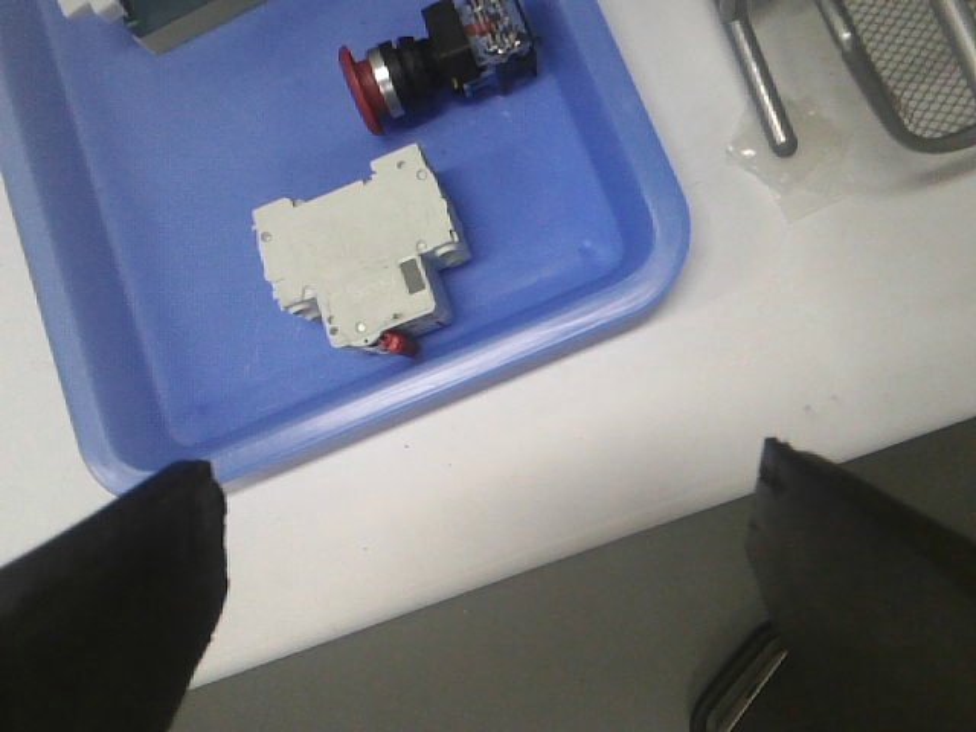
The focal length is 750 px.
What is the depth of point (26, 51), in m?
0.358
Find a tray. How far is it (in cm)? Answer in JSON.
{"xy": [141, 156], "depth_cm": 35.4}
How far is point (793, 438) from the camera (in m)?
0.291
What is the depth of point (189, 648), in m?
0.091
